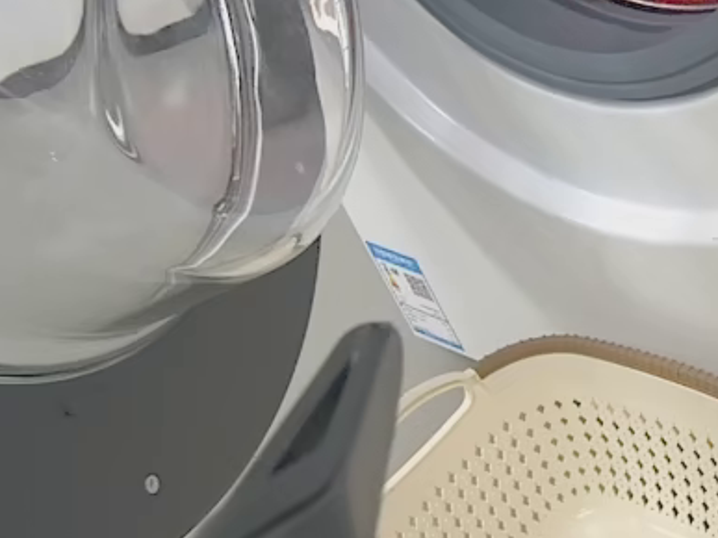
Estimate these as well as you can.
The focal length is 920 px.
100 cm — is the basket at (500, 427) closer than that to the camera? True or false?
True
Find the depth of the spot at (685, 368). Report lengths in centimetres. Just the number.
52.4
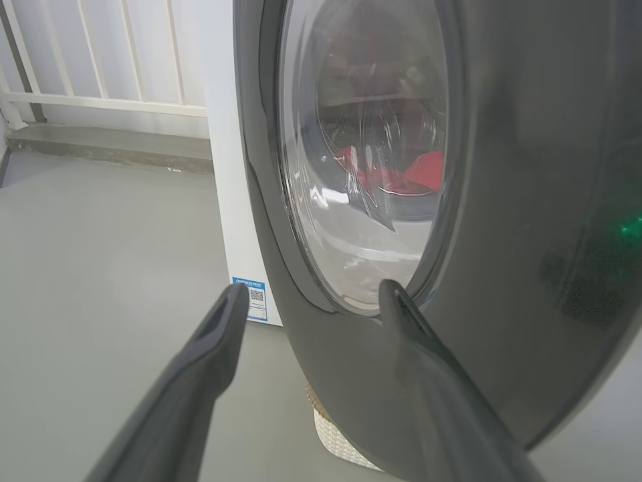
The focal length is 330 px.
100 cm — is the white railing at (96, 67) closer than that to the camera? True or false?
False
Find the depth of the spot at (13, 399). Report lengths in centimetres. Just the number.
54.9
